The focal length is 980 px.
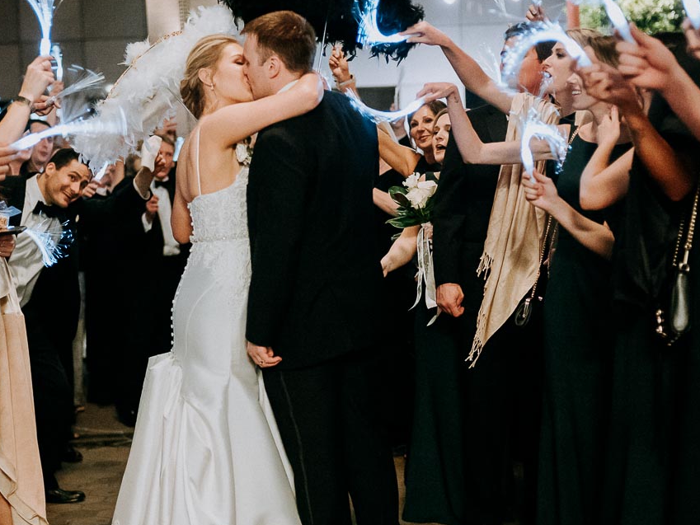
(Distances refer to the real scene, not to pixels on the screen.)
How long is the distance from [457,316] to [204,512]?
154 centimetres

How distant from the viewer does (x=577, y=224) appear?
3.58m

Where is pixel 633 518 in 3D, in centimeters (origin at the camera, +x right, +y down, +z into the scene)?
(88, 80, 308)

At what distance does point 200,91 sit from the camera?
3.79 meters

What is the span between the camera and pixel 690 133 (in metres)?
2.78

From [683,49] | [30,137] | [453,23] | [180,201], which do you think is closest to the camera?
[30,137]

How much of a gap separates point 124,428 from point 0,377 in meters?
3.87

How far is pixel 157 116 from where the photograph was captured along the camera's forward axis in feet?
14.0

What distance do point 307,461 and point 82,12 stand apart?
40.4ft

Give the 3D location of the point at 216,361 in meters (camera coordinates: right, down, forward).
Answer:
(-0.49, 0.36, 3.55)

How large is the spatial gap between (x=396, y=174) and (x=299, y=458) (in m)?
2.84

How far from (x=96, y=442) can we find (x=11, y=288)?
11.4 feet

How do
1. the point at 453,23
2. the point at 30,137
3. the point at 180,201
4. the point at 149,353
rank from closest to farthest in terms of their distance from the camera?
1. the point at 30,137
2. the point at 180,201
3. the point at 149,353
4. the point at 453,23

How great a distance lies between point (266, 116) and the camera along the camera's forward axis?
11.4 ft

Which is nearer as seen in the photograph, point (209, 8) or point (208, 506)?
point (208, 506)

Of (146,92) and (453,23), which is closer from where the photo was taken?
(146,92)

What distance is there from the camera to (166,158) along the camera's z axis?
7.23 m

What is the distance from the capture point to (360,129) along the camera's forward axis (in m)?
3.72

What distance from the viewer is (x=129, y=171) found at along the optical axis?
303 inches

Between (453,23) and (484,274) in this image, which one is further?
(453,23)

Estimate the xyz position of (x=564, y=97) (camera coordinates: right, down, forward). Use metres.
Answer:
(0.85, -0.66, 4.00)

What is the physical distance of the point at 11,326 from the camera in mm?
3446

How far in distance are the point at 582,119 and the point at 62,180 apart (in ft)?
9.08
